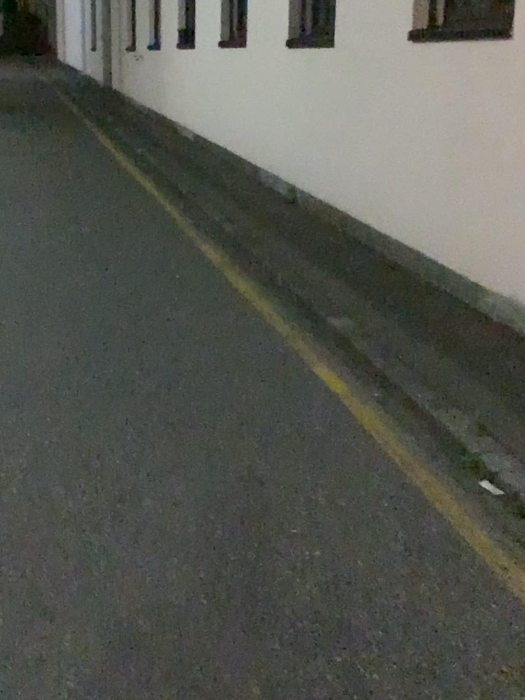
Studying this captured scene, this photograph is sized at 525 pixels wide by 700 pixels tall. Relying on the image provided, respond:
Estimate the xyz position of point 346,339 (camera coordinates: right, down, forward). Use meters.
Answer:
(0.38, -0.05, 4.80)

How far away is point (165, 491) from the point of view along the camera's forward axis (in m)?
3.24

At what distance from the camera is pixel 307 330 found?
493 centimetres

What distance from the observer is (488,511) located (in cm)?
326

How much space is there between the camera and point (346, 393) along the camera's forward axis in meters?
4.17

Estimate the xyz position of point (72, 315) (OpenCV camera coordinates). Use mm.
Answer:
(-907, -164, 4951)

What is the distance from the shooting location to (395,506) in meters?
3.26

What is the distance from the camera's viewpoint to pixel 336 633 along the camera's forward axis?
2.56 m

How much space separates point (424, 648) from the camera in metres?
2.53

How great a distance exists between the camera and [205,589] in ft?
8.87

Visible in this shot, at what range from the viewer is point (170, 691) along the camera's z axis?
229cm

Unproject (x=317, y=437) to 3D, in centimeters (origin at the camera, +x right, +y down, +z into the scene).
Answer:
(19, 31, 374)
